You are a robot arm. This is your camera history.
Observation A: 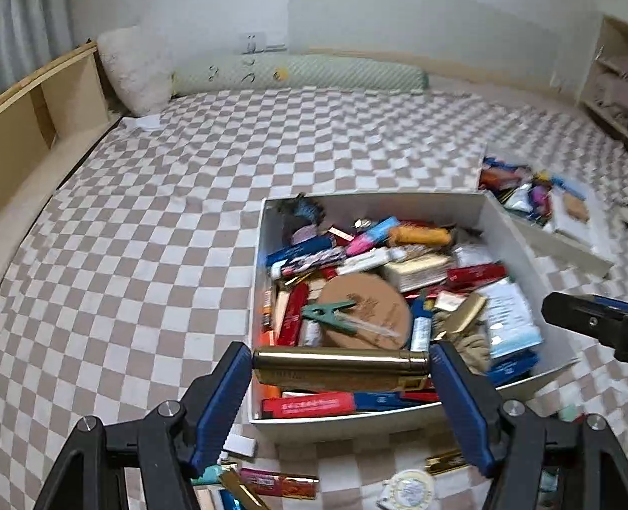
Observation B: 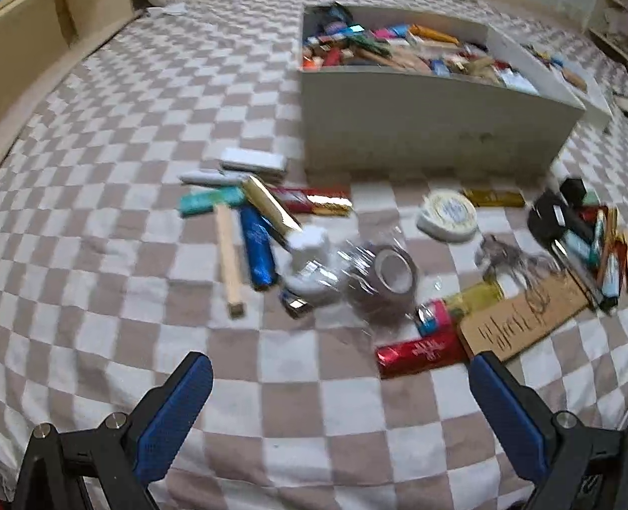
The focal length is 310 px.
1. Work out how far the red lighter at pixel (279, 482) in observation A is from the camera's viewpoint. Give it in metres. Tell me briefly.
0.240 m from the camera.
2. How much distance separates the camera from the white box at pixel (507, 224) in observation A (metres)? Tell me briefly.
Estimated at 0.335 m.
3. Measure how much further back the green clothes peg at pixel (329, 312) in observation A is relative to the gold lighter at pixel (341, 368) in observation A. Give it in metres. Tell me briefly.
Roughly 0.154 m farther from the camera.
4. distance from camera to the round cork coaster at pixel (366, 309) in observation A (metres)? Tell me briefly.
Approximately 0.291 m.
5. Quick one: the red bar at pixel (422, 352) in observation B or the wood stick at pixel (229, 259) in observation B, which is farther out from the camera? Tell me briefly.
The wood stick, by depth.
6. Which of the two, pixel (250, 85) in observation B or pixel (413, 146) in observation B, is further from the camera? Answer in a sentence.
That's pixel (250, 85) in observation B.
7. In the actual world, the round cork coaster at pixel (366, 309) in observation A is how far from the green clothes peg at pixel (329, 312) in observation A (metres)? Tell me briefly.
roughly 0.045 m
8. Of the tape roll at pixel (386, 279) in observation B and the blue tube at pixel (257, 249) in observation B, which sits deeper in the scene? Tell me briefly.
the blue tube
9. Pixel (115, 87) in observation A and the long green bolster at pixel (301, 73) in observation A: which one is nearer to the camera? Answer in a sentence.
I'd say pixel (115, 87) in observation A.
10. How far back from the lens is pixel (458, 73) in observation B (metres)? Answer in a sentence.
Its depth is about 0.267 m.
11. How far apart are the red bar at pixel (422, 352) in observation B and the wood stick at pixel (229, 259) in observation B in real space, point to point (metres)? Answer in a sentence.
The distance is about 0.154 m.
